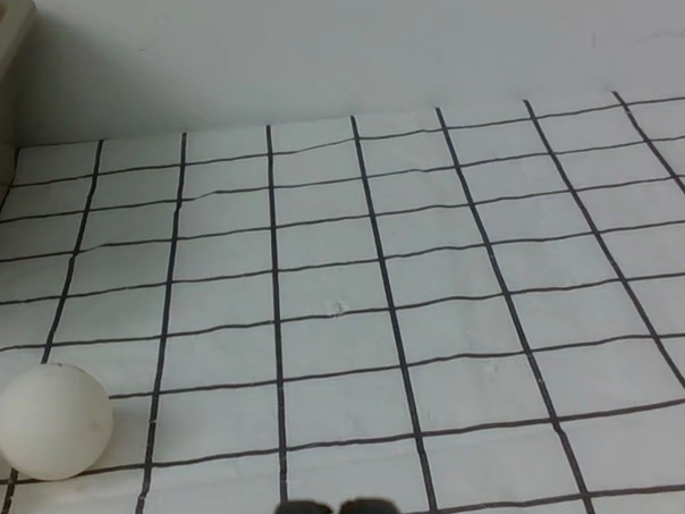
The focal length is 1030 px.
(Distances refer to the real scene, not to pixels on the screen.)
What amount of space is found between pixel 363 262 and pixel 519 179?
0.103 meters

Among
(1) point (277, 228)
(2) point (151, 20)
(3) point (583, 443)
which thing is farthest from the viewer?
(2) point (151, 20)

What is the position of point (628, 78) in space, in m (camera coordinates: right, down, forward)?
(0.159, -0.099, 0.587)

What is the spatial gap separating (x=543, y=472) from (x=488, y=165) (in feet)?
0.742

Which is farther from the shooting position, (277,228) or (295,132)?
(295,132)

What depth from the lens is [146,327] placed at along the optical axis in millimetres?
434

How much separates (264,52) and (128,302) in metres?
0.186

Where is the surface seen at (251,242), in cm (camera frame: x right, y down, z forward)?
(-4.3, -0.7, 48.8)

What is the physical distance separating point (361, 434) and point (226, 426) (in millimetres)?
50

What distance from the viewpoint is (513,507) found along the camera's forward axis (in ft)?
1.075

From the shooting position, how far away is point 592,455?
345mm

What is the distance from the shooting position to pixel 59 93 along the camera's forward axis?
581 mm

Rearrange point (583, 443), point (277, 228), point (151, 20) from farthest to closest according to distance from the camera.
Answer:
point (151, 20)
point (277, 228)
point (583, 443)

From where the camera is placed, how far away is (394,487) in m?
0.339

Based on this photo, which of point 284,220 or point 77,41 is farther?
point 77,41

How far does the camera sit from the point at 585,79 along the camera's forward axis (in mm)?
587

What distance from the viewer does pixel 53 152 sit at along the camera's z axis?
0.591 metres

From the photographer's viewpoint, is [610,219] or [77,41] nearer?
[610,219]

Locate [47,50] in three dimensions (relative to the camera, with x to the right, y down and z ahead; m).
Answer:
(-0.162, -0.113, 0.567)

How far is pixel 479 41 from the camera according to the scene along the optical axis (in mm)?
571

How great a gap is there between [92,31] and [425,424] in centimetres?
31.4

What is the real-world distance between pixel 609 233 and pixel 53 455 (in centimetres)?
26.1

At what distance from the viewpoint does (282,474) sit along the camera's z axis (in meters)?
0.349
